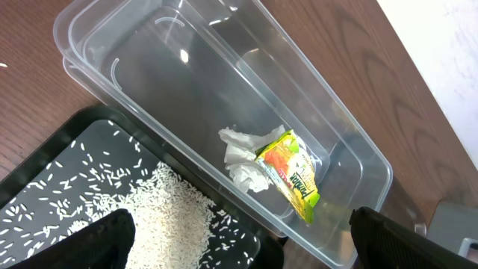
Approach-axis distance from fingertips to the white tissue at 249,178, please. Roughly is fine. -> 0.15 m
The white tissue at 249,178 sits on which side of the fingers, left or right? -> right
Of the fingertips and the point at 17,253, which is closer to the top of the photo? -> the fingertips
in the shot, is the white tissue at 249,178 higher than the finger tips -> yes
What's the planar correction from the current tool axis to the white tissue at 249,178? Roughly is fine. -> 0.01 m to the right, 0.09 m down
